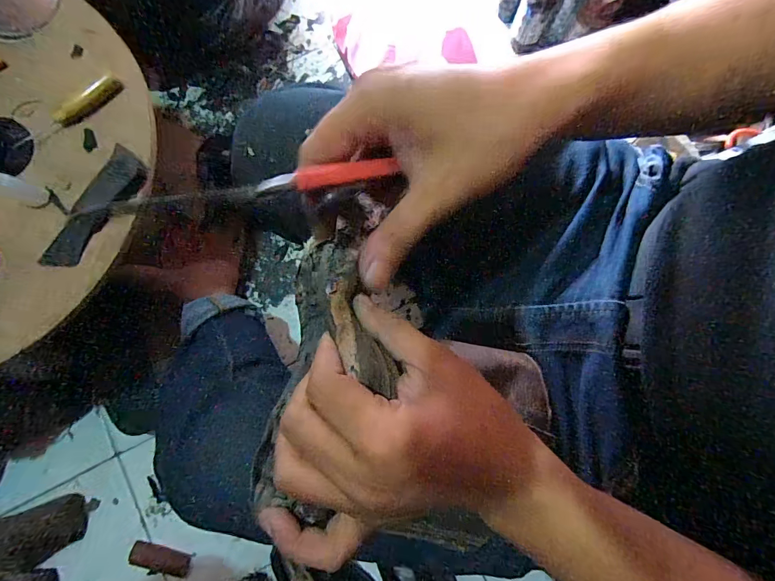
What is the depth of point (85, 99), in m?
0.441
